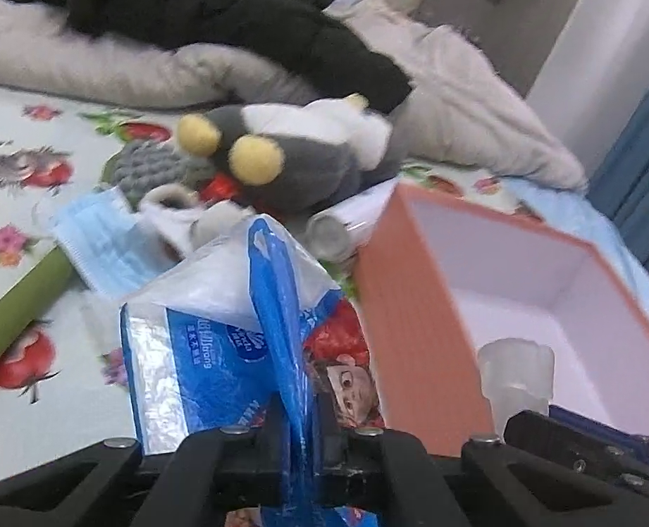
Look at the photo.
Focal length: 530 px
Taking the surface at column 560, row 201 as the reference, how far behind it is the surface at column 409, row 3 in depth? [cm]
Answer:
Approx. 97.5 centimeters
How far away from the viewer does the surface at column 408, row 3 sit? [cm]
Answer:
Approx. 206.0 centimeters
Range to the surface at column 612, row 122? [cm]
Answer:
Approx. 230.1 centimeters
For this image, determine the depth of the surface at column 409, row 154. [cm]
Answer:
Approx. 91.9 centimeters
Which of these two is further from the camera: the surface at column 31, row 124, the surface at column 476, row 158?
Answer:
The surface at column 476, row 158
Quick check: how far is the surface at column 612, row 122 from the surface at column 560, row 201? [cm]
Answer:
Approx. 162.7 centimeters
